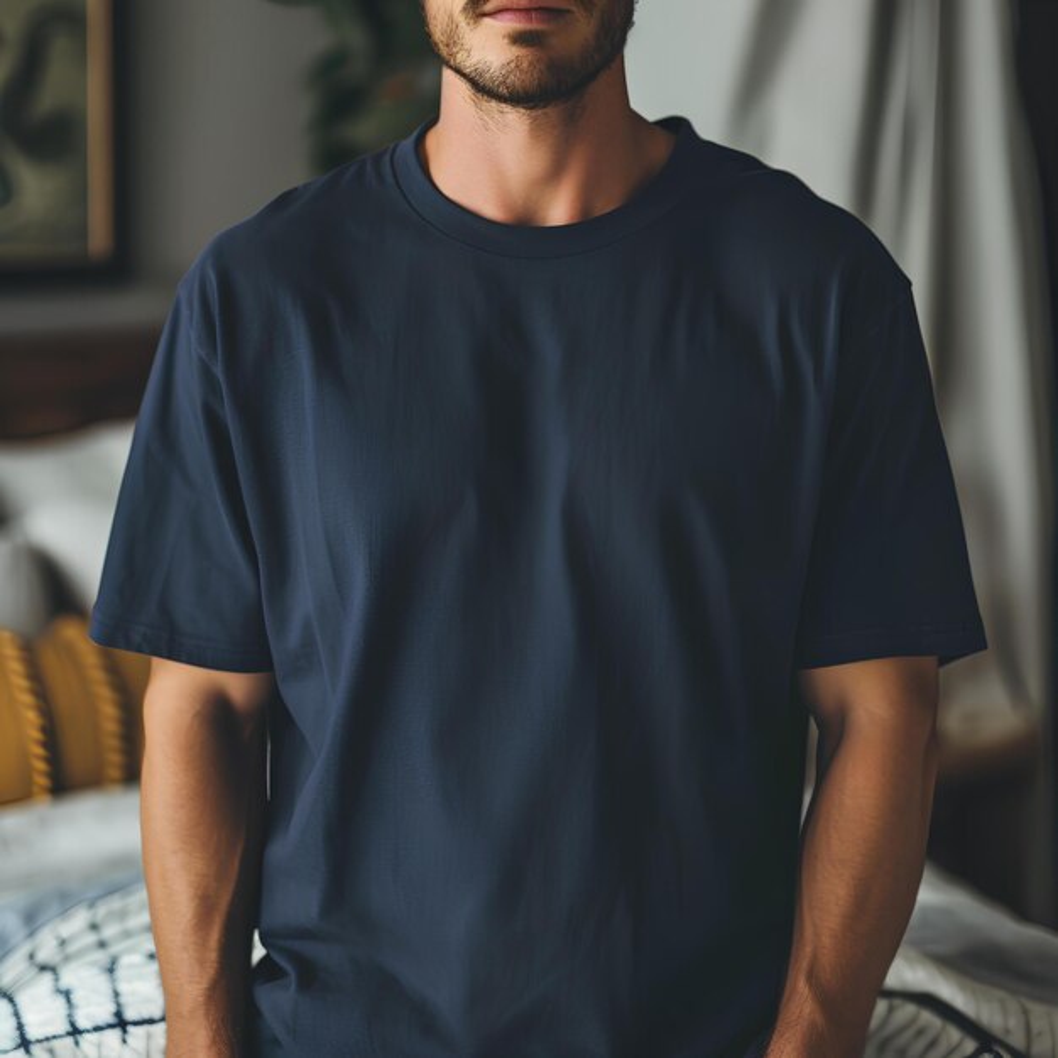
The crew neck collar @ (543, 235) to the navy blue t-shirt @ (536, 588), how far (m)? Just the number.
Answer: 0.22
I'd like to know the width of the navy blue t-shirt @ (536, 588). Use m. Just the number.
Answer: 0.54
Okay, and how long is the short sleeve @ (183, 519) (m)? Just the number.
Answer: 0.25
